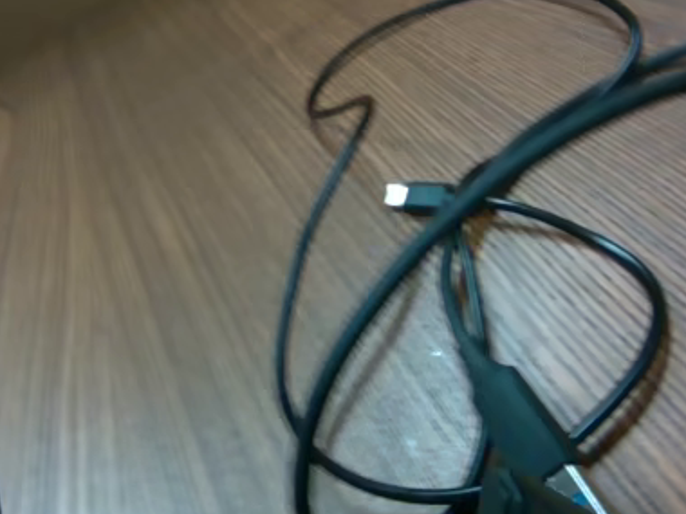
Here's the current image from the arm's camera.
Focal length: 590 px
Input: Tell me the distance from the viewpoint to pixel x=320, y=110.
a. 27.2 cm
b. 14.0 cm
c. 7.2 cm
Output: a
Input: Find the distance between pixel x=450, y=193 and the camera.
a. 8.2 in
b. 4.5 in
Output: a
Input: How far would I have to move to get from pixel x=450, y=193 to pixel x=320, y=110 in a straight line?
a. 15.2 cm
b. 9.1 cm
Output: b
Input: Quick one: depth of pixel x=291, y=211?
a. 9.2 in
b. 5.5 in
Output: a
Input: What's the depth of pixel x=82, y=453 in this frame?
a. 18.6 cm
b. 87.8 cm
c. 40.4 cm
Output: a
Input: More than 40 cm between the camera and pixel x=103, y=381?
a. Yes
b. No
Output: b
